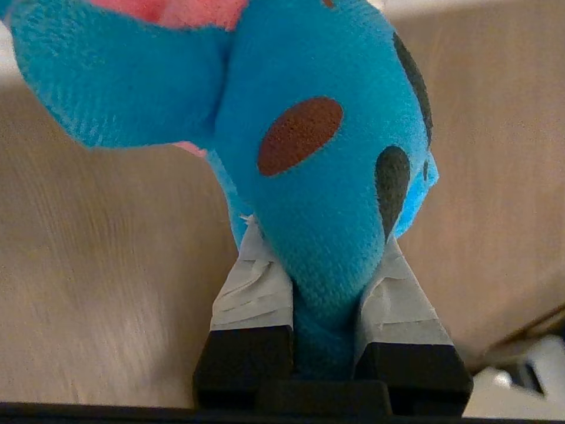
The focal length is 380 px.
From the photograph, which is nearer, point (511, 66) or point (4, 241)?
point (4, 241)

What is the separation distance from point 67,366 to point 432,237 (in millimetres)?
800

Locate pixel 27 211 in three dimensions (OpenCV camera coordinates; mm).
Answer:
(-365, 0, 545)

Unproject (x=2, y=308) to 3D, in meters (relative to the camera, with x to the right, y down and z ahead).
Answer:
(-0.407, 0.141, 0.550)

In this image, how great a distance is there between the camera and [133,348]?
652 millimetres

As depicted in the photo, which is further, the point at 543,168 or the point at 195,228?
the point at 543,168

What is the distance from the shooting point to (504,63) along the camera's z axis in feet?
2.98

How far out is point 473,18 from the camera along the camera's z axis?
853 mm

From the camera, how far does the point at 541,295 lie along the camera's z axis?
1142mm

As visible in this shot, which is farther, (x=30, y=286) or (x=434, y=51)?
(x=434, y=51)

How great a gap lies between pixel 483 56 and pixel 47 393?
108.8 cm

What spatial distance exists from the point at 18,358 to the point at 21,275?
5.10 inches

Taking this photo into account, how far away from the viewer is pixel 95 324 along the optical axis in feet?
2.02

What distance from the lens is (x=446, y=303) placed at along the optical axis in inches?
38.75

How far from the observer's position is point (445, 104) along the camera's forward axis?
86.8 centimetres

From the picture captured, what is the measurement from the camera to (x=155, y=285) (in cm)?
65.3

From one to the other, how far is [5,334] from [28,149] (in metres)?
0.28

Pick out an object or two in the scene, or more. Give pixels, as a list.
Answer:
- blue plush toy (312, 177)
